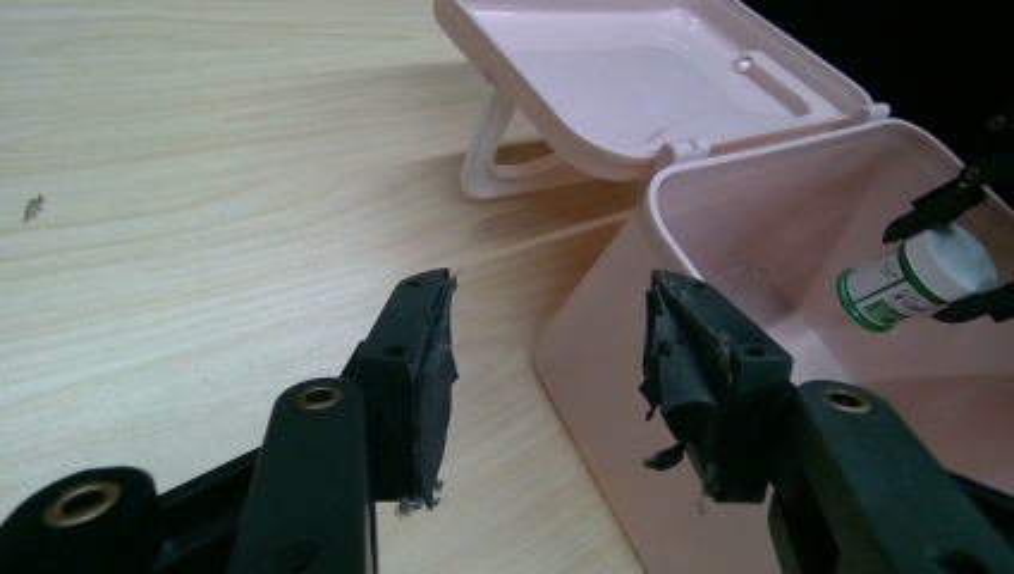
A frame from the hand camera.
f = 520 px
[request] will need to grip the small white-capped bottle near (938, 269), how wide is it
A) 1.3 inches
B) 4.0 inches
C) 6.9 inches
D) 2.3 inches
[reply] A) 1.3 inches
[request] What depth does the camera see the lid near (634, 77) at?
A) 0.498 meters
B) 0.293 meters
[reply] B) 0.293 meters
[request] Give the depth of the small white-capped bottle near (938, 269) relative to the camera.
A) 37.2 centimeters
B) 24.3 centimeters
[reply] B) 24.3 centimeters
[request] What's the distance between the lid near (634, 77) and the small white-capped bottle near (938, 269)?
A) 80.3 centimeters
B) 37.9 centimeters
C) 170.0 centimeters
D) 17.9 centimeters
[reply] D) 17.9 centimeters
